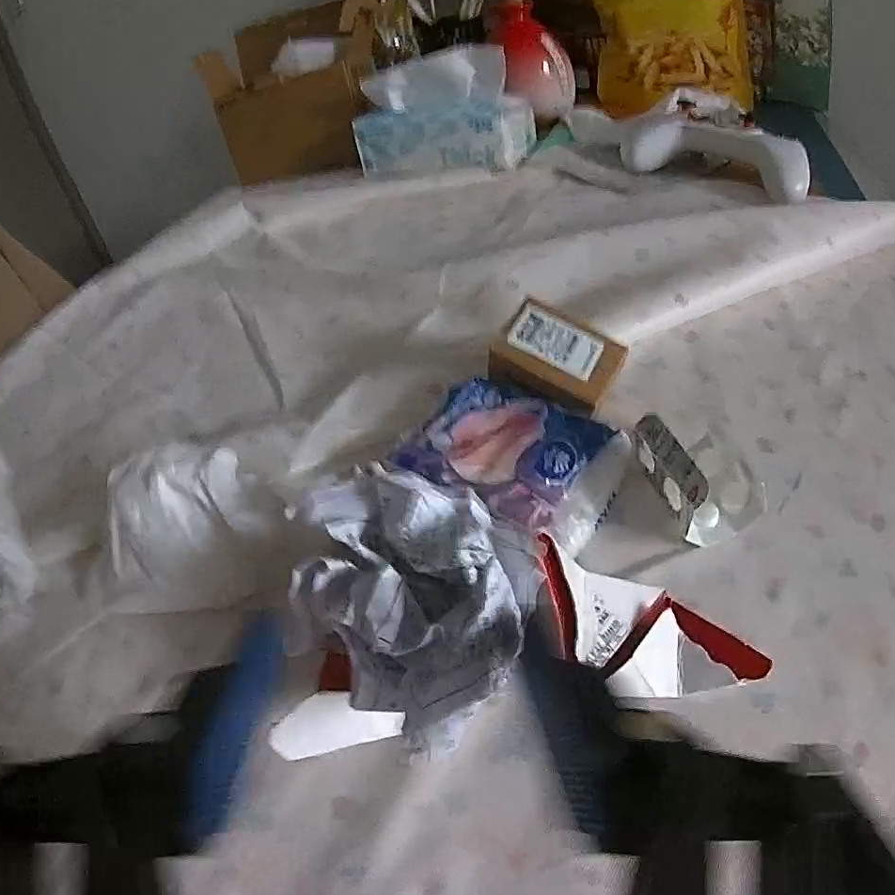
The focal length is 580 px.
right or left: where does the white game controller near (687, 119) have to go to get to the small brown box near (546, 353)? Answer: Left.
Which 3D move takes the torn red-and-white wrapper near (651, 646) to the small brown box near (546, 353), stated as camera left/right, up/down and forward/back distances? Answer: Left: 16 millimetres, up: 92 millimetres, forward: 60 millimetres.
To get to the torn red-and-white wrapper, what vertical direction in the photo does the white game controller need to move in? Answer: Down.
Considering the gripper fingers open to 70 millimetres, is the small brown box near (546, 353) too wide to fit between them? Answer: Nope.
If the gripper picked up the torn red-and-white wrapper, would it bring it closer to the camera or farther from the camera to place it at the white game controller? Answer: Farther.
